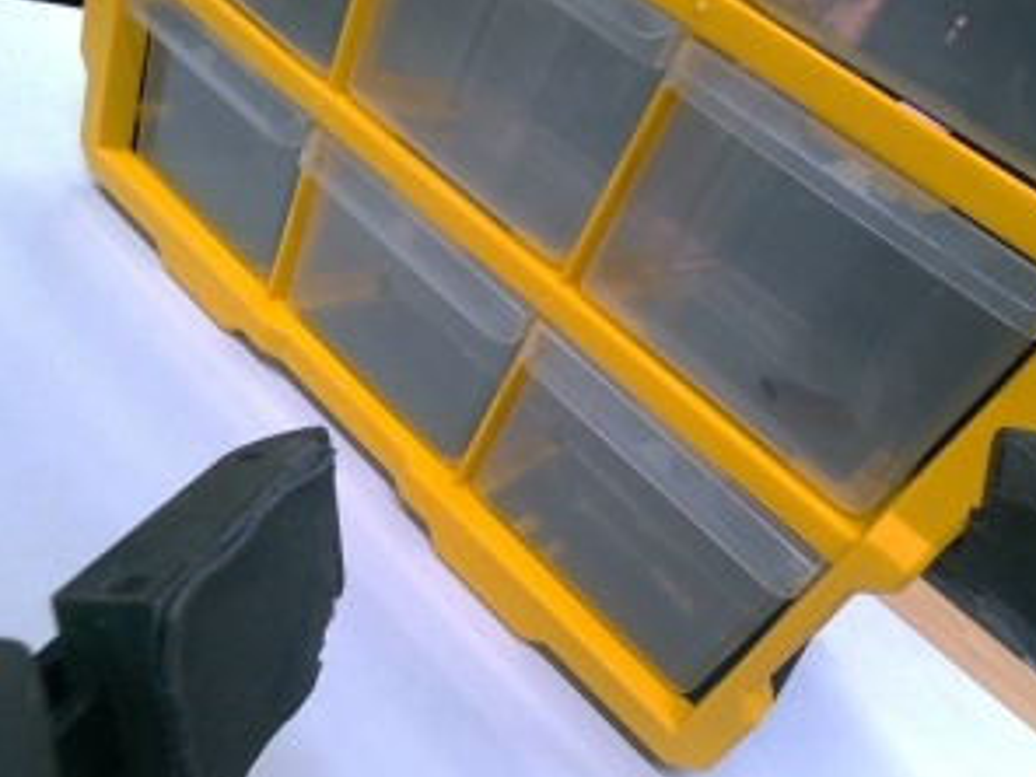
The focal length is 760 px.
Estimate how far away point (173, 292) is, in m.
0.337
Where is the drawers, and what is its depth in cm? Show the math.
Pixel: (642, 502)
Edge pixels: (515, 401), (754, 631)
Apparent span = sqrt((754 - 515)^2 + (631 - 401)^2) = 332 px
Physical span: about 11.1 cm
Depth = focal length * physical span / apparent span = 760 * 11.1 / 332 = 25.4 cm
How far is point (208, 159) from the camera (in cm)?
32.9
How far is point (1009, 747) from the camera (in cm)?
37.4
